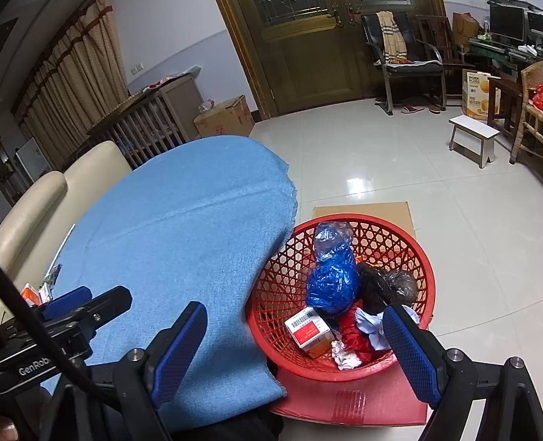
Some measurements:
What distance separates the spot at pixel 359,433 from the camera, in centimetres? 48.8 cm
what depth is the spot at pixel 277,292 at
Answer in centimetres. 35.9 cm
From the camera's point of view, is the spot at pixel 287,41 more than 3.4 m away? no
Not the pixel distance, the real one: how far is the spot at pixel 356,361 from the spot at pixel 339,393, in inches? 2.9 in
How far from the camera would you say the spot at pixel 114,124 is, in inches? 77.2 in
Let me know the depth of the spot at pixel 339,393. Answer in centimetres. 28.6 cm
